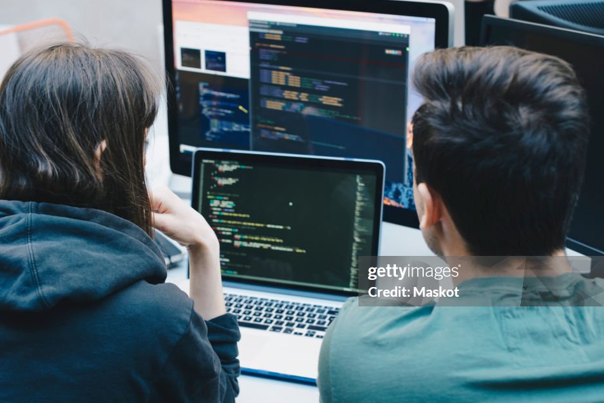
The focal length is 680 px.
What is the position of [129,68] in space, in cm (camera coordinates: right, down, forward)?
(-22, -17, 89)

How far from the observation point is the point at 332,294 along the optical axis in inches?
49.0

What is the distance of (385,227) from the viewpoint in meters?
1.52

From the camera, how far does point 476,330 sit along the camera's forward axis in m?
0.66

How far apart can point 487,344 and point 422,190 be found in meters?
0.18

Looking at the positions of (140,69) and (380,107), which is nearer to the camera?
(140,69)

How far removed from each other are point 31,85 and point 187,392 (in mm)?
423

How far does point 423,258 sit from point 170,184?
2.24ft

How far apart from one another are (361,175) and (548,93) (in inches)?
22.0

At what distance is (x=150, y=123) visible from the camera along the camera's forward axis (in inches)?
35.9

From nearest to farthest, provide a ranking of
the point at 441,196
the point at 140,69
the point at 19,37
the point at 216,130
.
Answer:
1. the point at 441,196
2. the point at 140,69
3. the point at 216,130
4. the point at 19,37

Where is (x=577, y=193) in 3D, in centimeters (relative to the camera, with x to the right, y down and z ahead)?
(29, -1, 72)

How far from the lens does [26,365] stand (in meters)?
0.75

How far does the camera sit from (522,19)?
1.45m

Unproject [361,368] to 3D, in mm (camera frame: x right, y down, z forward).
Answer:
(62, 173, 701)

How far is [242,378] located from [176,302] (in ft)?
1.03

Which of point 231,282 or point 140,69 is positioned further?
point 231,282

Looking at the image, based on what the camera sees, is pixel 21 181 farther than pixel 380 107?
No

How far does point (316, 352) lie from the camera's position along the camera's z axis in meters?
1.09

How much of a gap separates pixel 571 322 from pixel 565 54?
0.62m

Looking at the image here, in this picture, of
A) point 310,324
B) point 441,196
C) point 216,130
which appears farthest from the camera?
point 216,130

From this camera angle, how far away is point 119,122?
2.80ft

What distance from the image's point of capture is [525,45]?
4.00ft
